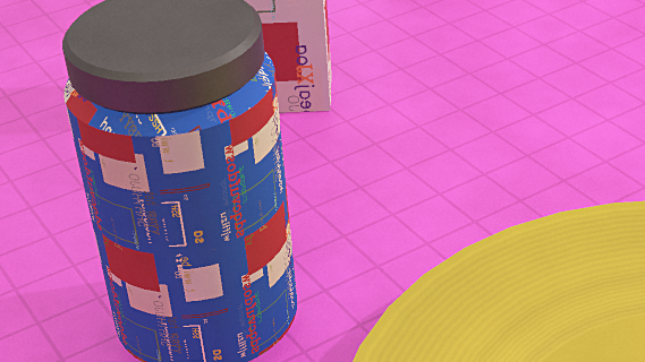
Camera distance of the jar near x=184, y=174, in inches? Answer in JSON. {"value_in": 14.7}
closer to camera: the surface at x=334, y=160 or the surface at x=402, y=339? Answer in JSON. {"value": "surface at x=402, y=339"}
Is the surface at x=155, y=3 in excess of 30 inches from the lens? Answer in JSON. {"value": false}
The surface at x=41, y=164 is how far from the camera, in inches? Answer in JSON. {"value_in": 21.8}
